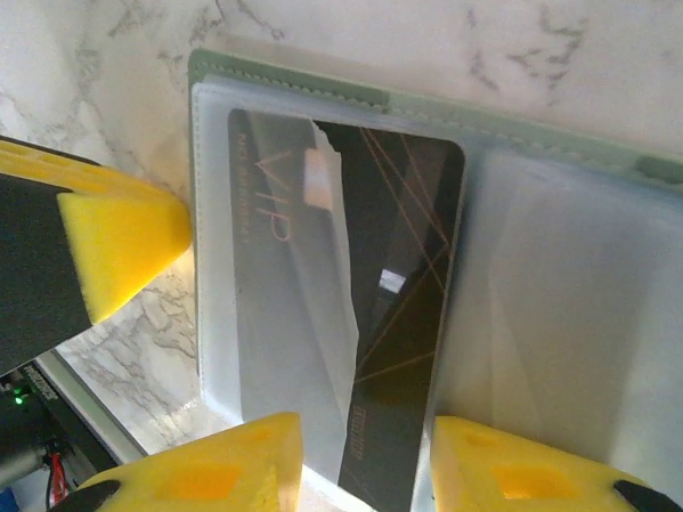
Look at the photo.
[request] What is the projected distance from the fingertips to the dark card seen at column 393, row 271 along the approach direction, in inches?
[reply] Around 0.4 inches forward.
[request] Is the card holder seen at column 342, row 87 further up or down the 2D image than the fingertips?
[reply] In the 2D image, the card holder seen at column 342, row 87 appears further up.
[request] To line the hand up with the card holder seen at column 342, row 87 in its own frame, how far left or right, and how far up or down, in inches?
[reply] It's 0.2 inches left and 2.6 inches up.
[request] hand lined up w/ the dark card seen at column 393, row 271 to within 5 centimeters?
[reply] Yep
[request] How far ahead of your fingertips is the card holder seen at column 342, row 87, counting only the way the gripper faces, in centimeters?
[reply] 3.0 centimeters forward.
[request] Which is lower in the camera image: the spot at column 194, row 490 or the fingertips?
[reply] The spot at column 194, row 490 is lower in the camera image.
